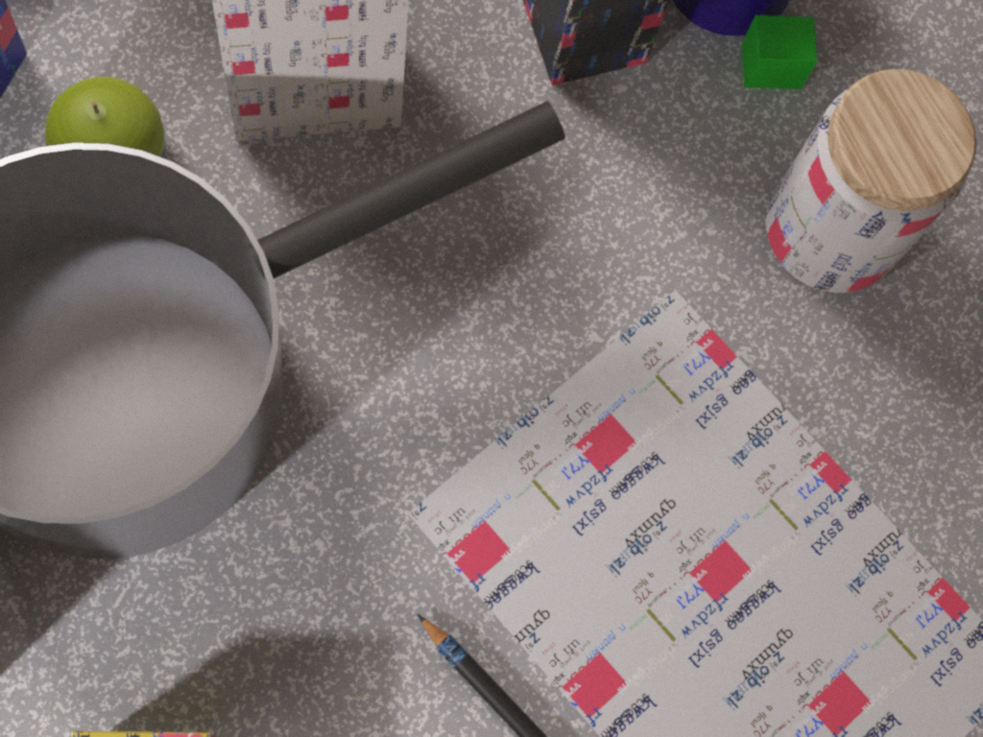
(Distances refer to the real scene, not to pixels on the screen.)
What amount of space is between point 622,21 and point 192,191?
27.3 cm

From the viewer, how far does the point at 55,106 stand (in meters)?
0.892

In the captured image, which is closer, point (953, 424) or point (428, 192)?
point (428, 192)

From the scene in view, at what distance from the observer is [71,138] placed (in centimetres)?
88.2

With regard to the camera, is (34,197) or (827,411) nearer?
(34,197)

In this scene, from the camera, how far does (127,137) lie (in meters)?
0.885

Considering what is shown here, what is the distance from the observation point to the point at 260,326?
914mm

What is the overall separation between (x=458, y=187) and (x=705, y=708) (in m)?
0.318

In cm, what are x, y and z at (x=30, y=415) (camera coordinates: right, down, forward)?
(-25.9, 2.6, 88.8)

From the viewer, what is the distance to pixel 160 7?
972 mm

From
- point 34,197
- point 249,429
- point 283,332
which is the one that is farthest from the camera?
point 283,332

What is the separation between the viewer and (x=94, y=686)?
2.796 ft

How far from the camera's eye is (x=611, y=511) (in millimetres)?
903

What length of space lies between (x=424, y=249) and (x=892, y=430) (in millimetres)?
296

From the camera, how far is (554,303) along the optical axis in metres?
0.937

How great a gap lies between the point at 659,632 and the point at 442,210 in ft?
0.916

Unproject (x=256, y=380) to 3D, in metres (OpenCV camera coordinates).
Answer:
(-0.134, 0.007, 0.905)
